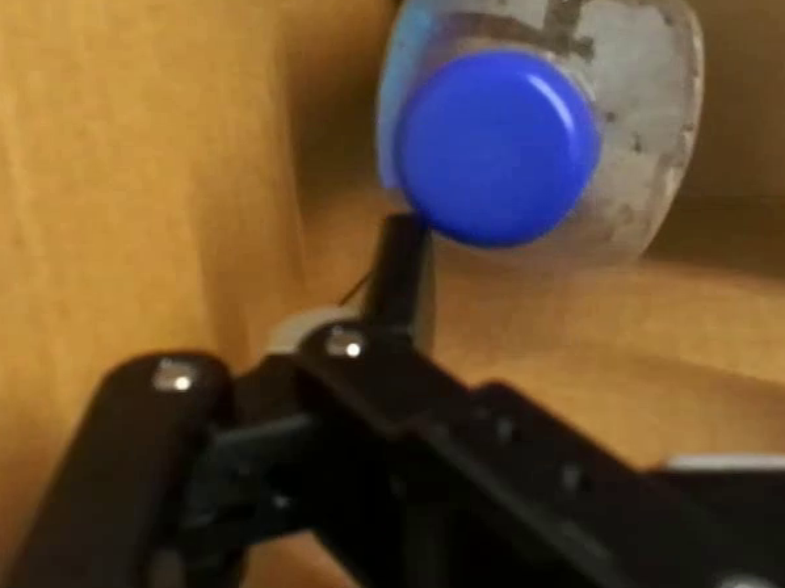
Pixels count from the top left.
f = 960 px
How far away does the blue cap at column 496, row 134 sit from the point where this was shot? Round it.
~14 cm
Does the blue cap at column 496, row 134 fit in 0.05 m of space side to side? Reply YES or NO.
YES
